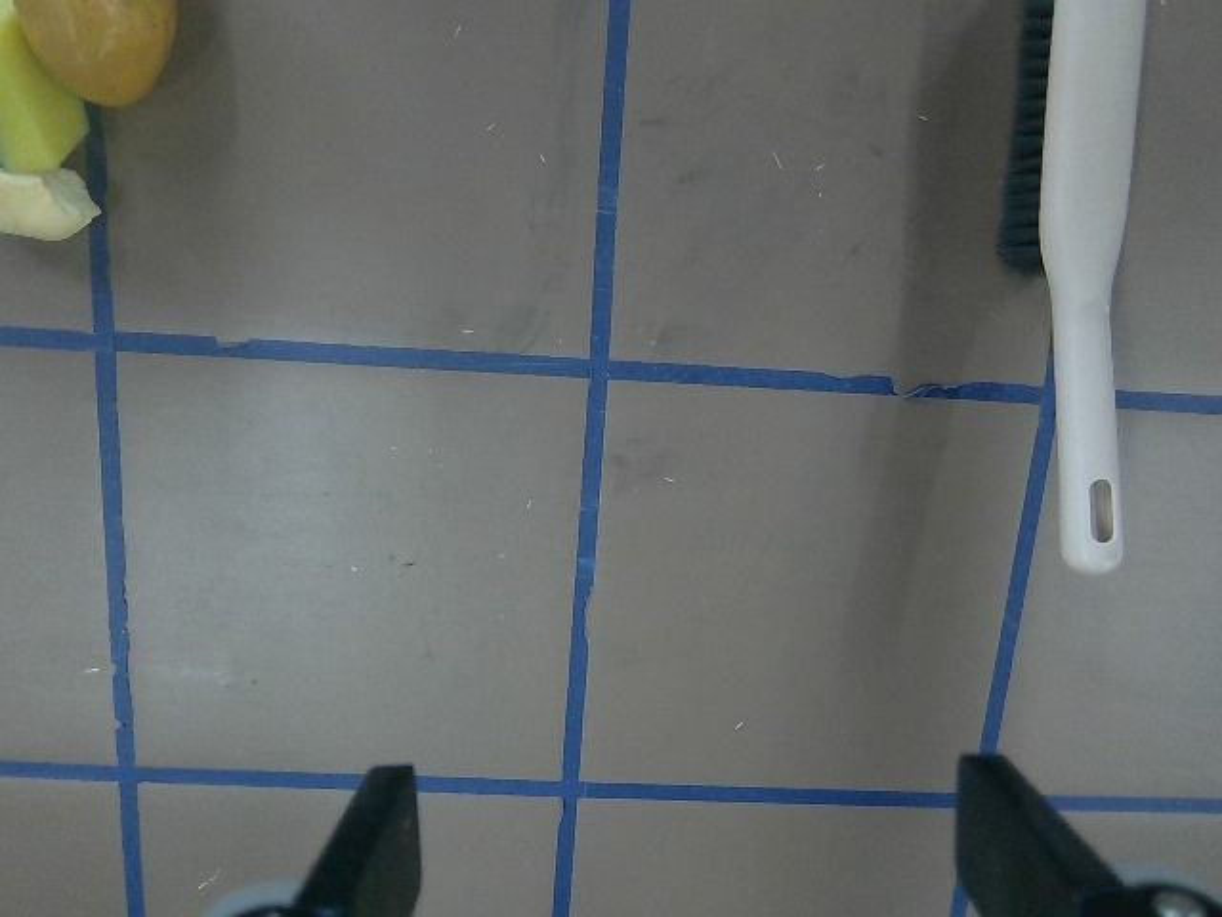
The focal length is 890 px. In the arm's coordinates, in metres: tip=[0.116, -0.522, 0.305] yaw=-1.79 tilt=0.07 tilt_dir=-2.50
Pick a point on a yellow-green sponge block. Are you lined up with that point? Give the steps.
Yellow-green sponge block: pixel (44, 123)
Going straight down, the gripper lands at: (611, 484)
Error right in the image ≈ -0.247 m
Error up in the image ≈ 0.178 m
Image right, in the arm's axes = (cos(yaw), sin(yaw)) = (cos(-1.79), sin(-1.79)) = (-0.217, -0.976)
Image up, in the arm's axes = (-sin(yaw), cos(yaw)) = (0.976, -0.217)
Move = error right × image right + error up × image up = -0.247 × (-0.217, -0.976) + 0.178 × (0.976, -0.217) = (0.227, 0.202) m
Target = tip + move = (0.116, -0.522) + (0.227, 0.202) = (0.343, -0.320) m
Length of the move = √(0.227² + 0.202²) = 0.304 m
Lined up (within 0.02 m)? 0.304 ≥ 0.02, so no
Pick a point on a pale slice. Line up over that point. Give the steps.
Pale slice: pixel (48, 205)
Going straight down, the gripper lands at: (611, 484)
Error right in the image ≈ -0.251 m
Error up in the image ≈ 0.143 m
Image right, in the arm's axes = (cos(yaw), sin(yaw)) = (cos(-1.79), sin(-1.79)) = (-0.217, -0.976)
Image up, in the arm's axes = (-sin(yaw), cos(yaw)) = (0.976, -0.217)
Move = error right × image right + error up × image up = -0.251 × (-0.217, -0.976) + 0.143 × (0.976, -0.217) = (0.194, 0.214) m
Target = tip + move = (0.116, -0.522) + (0.194, 0.214) = (0.310, -0.308) m
Length of the move = √(0.194² + 0.214²) = 0.289 m
Lined up already (within 0.02 m)? 0.289 ≥ 0.02, so no
